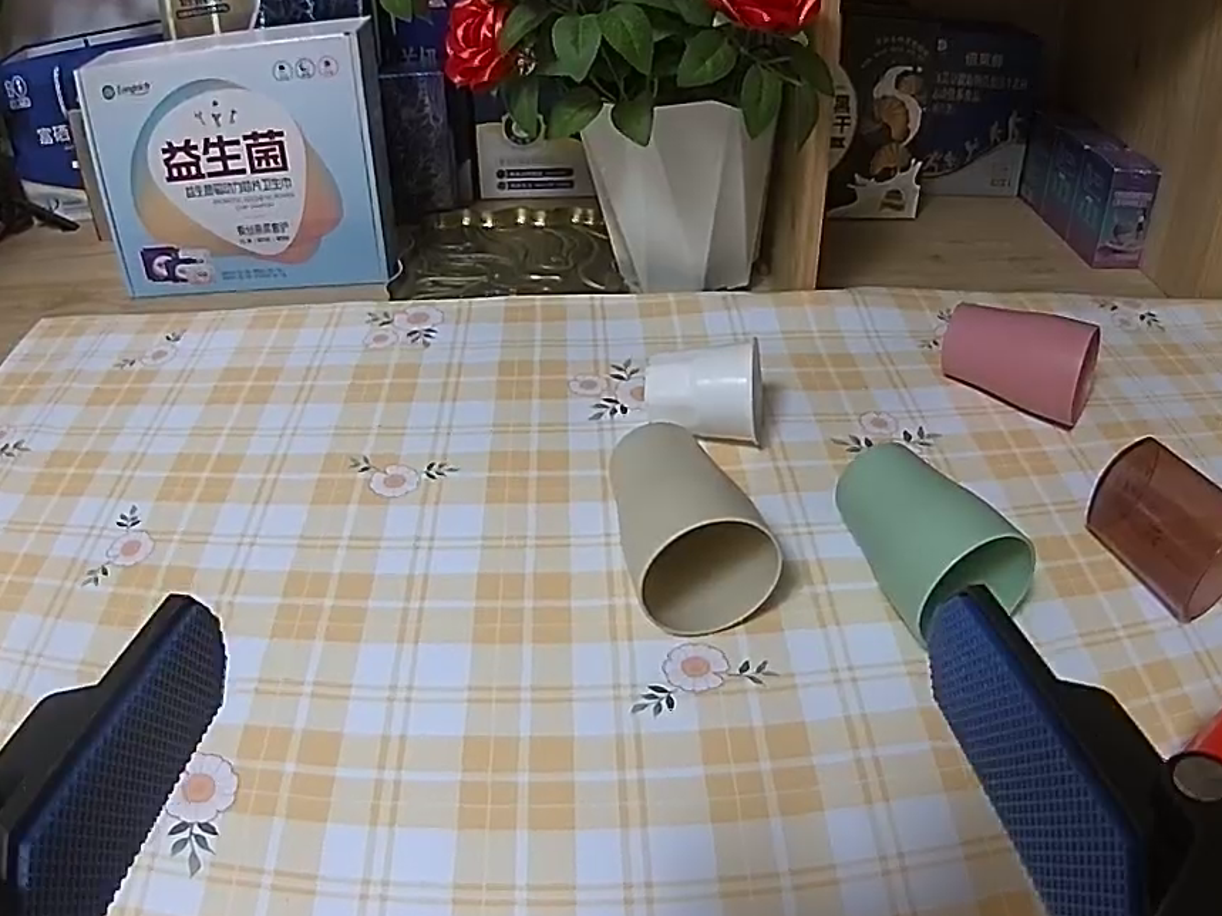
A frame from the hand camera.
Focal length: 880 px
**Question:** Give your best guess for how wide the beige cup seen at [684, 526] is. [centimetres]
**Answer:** 6.4 cm.

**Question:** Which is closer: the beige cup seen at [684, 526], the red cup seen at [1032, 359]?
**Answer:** The beige cup.

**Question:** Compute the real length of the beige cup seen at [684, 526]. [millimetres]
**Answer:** 114 mm.

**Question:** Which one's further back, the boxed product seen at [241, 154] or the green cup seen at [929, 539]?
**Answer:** The boxed product.

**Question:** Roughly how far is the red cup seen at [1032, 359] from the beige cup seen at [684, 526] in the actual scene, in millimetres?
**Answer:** 302 mm.

